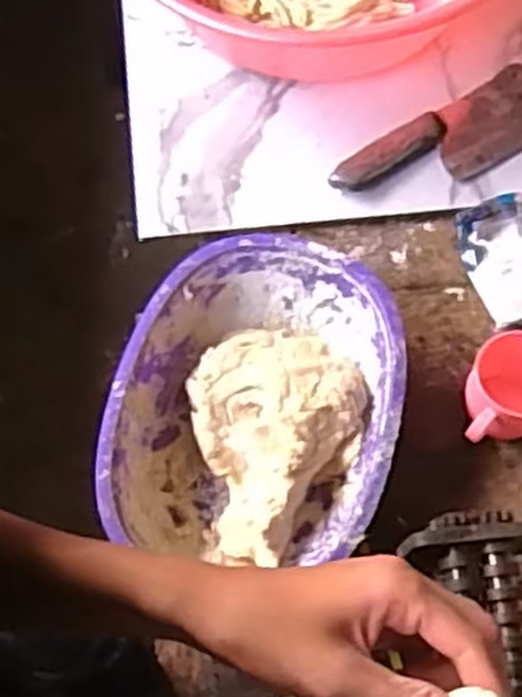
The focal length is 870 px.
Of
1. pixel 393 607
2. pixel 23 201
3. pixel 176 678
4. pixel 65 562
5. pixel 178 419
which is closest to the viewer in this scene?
pixel 393 607

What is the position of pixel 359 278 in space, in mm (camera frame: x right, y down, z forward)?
(81, -55, 729)

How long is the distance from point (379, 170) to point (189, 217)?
181mm

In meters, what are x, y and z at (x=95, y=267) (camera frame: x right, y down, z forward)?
(-0.337, -0.158, 1.794)

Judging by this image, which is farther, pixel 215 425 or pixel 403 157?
pixel 403 157

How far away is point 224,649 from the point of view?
13.93 inches

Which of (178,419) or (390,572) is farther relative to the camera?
(178,419)

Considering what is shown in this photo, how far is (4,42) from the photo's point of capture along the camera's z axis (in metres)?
1.91

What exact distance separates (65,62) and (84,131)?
0.15 meters

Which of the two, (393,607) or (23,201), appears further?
(23,201)

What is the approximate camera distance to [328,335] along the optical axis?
2.505 feet

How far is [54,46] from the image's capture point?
1.88 m

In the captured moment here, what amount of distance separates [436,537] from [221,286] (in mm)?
370

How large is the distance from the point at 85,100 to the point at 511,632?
63.00 inches

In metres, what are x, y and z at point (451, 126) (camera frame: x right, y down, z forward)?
(0.180, -0.207, 0.862)

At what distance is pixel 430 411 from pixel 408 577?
15.82 inches

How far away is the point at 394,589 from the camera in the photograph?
1.147 feet

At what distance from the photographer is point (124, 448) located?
0.67 meters

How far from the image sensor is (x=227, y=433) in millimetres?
696

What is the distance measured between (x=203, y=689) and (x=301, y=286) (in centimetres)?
34.5

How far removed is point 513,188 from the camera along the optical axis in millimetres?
841

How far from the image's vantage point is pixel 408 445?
736 millimetres

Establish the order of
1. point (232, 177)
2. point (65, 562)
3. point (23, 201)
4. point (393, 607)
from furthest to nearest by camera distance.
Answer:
point (23, 201) > point (232, 177) > point (65, 562) > point (393, 607)
